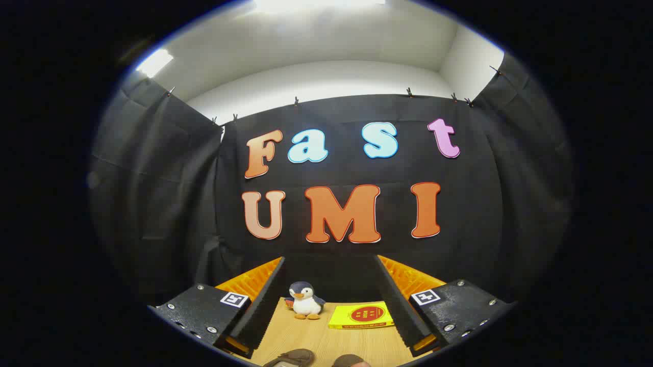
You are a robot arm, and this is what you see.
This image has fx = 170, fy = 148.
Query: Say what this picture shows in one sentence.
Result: A fisheye view of a two-jaw gripper over a wooden surface with a penguin toy and a flat yellow item, in front of a black curtain with big colored letters.
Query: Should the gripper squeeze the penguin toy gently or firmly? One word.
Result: Gently
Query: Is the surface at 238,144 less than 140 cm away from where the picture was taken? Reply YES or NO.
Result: YES.
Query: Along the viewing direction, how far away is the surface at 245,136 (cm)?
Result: 110
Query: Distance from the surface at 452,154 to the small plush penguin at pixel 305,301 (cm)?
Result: 110
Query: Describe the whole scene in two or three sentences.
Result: Black curtains are clipped up around a workspace, with large letters spelling "Fast UMI" on the back one. Below them, a penguin toy, a yellow item with a red design and a couple of dark objects at the bottom edge sit on a light wooden surface. Two gripper jaws with square black-and-white markers reach in from the sides.
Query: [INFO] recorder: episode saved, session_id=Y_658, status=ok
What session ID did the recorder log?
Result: Y_658
